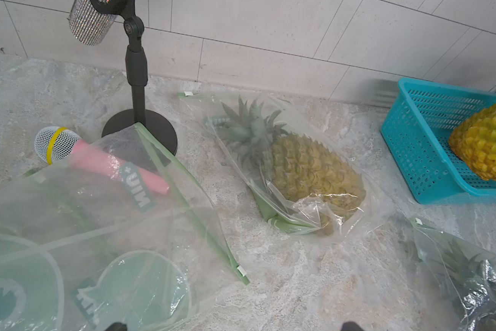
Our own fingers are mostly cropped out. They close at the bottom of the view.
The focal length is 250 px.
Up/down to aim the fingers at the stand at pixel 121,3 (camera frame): up
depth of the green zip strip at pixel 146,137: 14 inches
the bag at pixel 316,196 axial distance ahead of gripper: 8 inches
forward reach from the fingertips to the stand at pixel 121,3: 9 inches
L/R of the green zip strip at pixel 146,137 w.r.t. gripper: left
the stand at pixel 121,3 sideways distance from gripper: 4 inches to the left
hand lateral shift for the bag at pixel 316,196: 4 inches to the right
